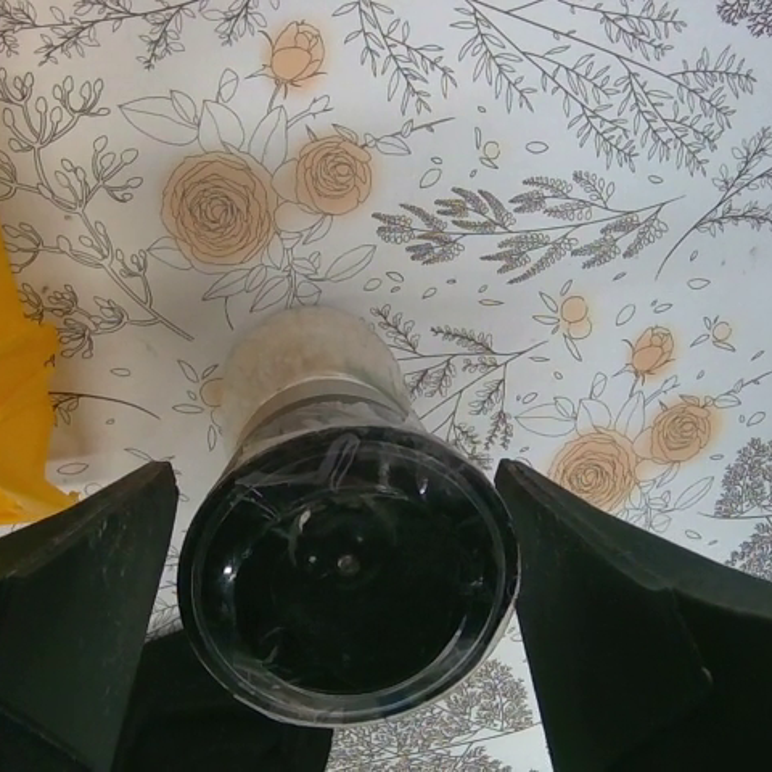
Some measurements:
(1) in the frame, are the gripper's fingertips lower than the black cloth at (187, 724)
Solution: No.
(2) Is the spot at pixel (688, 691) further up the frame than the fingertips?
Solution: No.
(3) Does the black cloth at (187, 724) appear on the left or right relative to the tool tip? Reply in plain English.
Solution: Easy: left.
